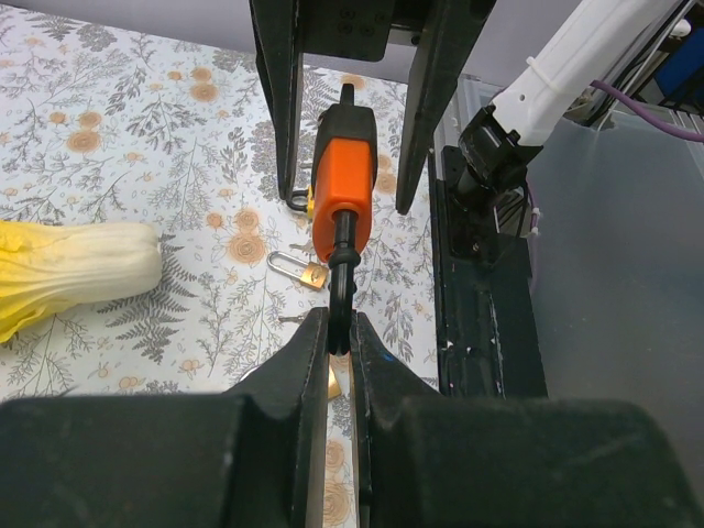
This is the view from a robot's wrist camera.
Pixel (143,19) sits 693 mm from the camera.
The Euclidean distance from pixel (143,19) to pixel (414,256) measures 586 mm.
How much farther pixel (290,304) is than pixel (293,135) from the camera: 323 mm.
The distance between the lens and pixel (504,337) is 520 mm.
The camera sees pixel (121,151) at a depth of 558 mm.
Pixel (293,135) and pixel (504,337) sit about 432 mm from each other.
